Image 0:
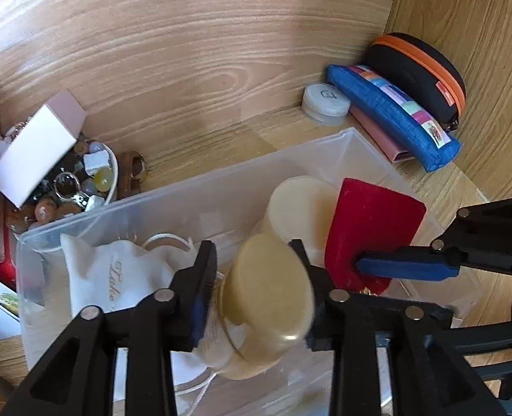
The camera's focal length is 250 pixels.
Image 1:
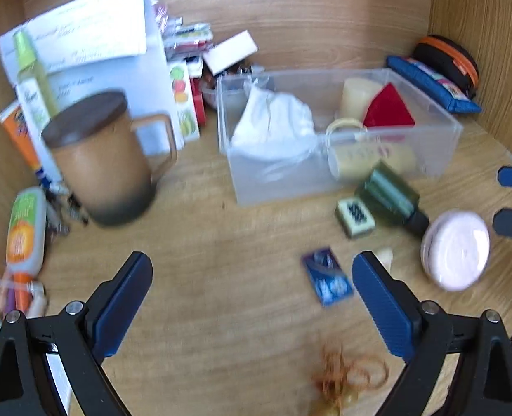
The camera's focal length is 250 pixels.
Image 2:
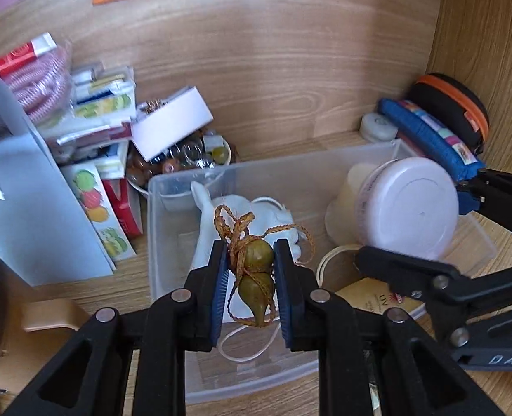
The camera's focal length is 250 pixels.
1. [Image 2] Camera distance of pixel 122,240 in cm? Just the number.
20.1
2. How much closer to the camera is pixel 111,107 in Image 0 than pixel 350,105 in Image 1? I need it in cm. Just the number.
8.9
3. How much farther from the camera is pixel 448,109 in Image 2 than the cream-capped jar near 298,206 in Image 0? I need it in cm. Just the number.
14.1
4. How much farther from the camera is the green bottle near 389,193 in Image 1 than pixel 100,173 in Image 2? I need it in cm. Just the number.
3.3
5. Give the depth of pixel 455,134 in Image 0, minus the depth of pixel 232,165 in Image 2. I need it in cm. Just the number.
8.1
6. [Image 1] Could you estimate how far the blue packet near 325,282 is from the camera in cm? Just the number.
18.2
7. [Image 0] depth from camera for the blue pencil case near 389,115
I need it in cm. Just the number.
25.4
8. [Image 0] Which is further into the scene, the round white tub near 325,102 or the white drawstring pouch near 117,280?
round white tub
